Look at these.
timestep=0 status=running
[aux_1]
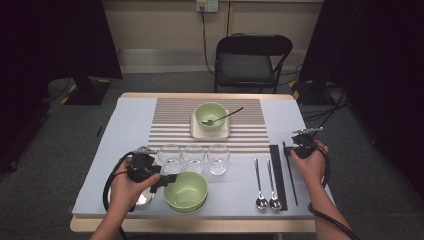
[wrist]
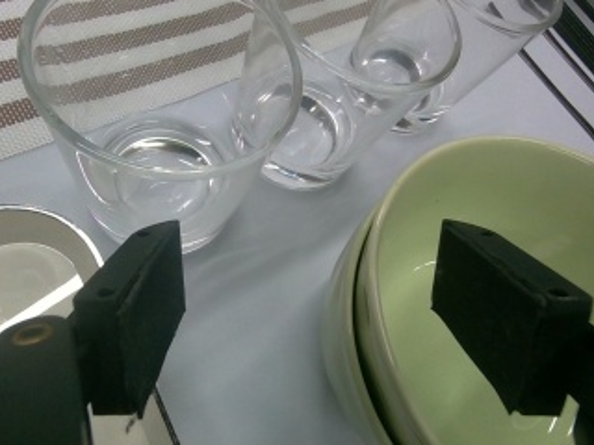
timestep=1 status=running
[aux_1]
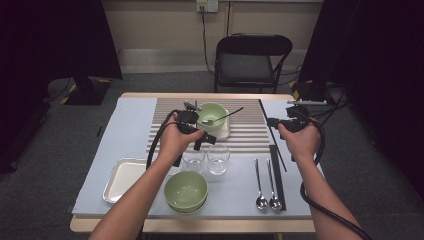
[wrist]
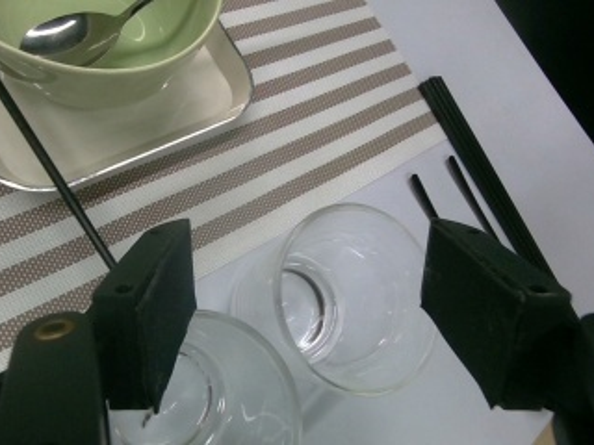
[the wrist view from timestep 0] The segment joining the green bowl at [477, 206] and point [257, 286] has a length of 0.10 m.
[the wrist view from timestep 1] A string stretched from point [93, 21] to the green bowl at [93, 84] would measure 0.05 m.
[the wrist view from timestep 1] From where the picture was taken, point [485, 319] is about 0.08 m away.
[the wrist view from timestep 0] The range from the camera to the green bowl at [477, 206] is 0.16 m.
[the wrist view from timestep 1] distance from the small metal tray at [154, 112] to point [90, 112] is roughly 0.03 m
